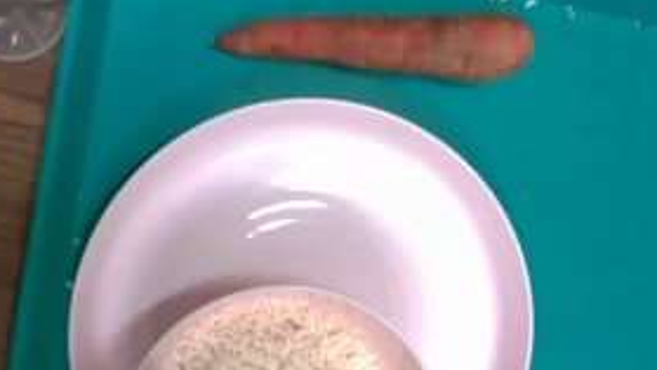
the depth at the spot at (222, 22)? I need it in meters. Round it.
0.31 m
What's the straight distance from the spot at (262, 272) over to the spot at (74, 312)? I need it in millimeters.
77 mm
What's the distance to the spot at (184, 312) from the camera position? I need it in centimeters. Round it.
31 cm
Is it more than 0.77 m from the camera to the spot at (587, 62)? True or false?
false
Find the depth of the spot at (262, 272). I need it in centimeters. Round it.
31 cm
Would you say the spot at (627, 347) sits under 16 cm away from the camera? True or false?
false
